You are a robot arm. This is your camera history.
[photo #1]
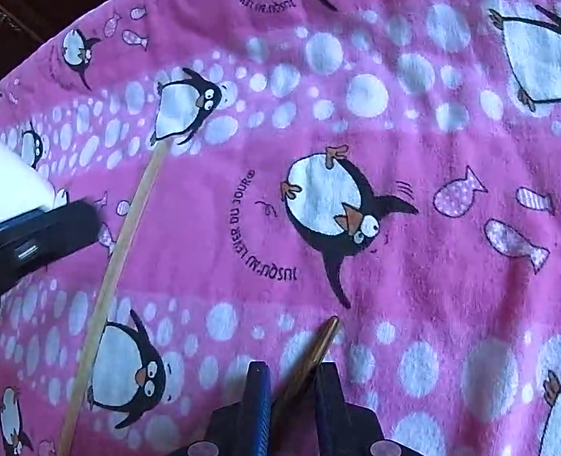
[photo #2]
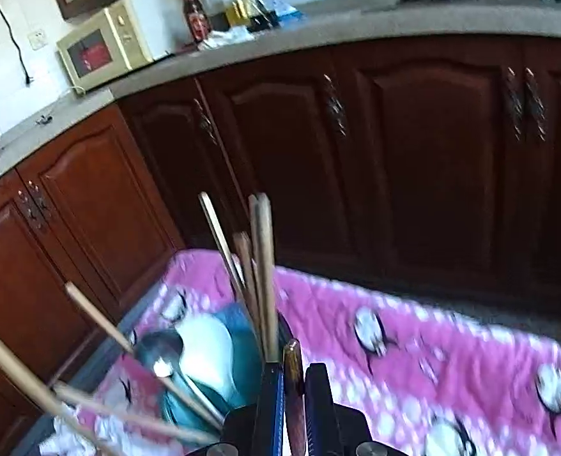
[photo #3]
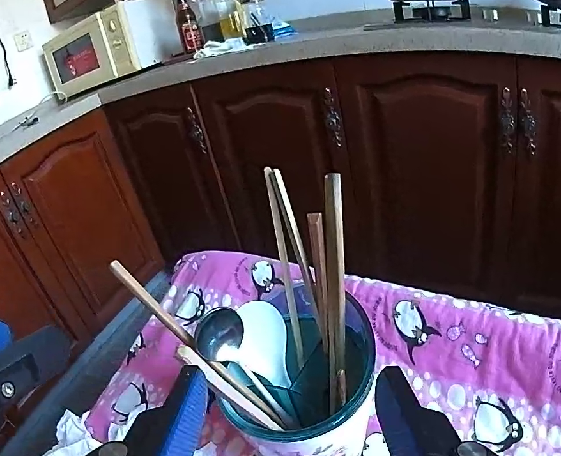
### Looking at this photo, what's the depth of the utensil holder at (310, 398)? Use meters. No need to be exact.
0.30

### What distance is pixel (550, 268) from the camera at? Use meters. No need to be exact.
0.83

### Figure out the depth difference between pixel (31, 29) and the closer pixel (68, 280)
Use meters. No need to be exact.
0.22

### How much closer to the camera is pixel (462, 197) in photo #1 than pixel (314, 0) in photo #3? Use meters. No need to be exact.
1.14

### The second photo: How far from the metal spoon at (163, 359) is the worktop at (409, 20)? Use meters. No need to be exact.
0.71

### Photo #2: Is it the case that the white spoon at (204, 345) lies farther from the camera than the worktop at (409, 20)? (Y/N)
N

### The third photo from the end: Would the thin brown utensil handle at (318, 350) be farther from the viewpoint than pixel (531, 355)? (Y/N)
Y

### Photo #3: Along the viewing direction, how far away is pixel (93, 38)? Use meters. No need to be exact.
1.25

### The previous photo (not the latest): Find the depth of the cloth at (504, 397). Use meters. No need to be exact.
0.28

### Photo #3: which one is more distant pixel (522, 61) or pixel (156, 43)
pixel (156, 43)

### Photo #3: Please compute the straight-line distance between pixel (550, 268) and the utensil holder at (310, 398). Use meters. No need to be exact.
0.84

